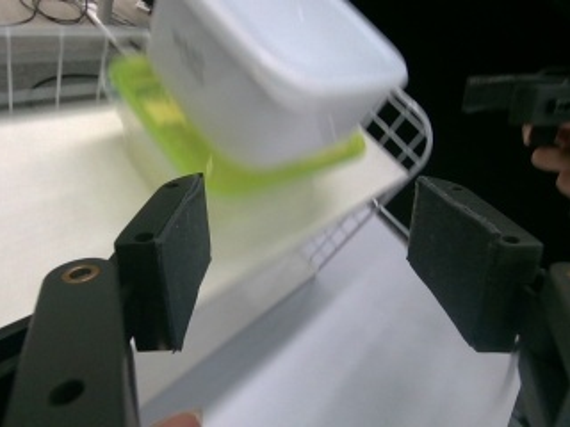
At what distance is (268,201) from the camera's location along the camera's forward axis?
26.8 cm

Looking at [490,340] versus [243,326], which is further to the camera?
[243,326]

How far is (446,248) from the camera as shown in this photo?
0.09 metres

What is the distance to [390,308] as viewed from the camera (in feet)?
1.79

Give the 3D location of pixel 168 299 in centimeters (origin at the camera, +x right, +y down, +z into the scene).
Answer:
(-2.2, 1.6, 7.3)

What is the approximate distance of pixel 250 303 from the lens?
43.3 centimetres

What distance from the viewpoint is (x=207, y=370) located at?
1.249ft

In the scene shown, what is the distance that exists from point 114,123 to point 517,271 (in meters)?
0.25

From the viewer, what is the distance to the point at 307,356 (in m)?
0.44

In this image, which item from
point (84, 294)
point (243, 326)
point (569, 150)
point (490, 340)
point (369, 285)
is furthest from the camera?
point (369, 285)

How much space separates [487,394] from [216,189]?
526mm

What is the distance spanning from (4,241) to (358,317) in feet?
1.38

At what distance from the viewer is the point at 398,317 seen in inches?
21.32

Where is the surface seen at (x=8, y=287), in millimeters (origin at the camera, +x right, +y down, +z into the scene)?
(-120, 32, 167)

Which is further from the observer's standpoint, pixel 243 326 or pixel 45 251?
pixel 243 326

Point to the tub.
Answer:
(264, 72)

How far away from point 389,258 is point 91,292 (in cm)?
58.7

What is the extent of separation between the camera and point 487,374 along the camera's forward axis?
54.8 centimetres
